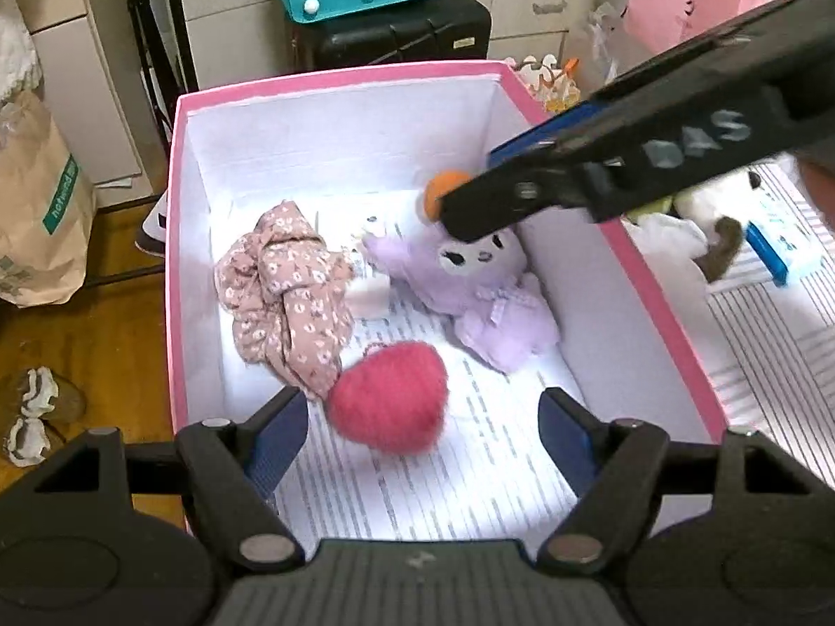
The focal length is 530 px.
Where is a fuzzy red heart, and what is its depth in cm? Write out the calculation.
Pixel: (392, 404)
Endpoints: (327, 398), (447, 398)
Size in pixels = 447 - 327 = 120 px
Physical size ≈ 5.9 cm
Depth = focal length * physical size / size in pixels = 530 * 5.9 / 120 = 26.1 cm
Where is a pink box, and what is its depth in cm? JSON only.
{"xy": [172, 263], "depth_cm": 19.9}
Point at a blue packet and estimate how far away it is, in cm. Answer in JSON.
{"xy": [784, 253], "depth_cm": 35.3}
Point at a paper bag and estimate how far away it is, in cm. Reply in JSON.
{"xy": [20, 221], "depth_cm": 69.4}
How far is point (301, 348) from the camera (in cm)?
24.1
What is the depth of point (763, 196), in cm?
40.4
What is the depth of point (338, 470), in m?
0.253
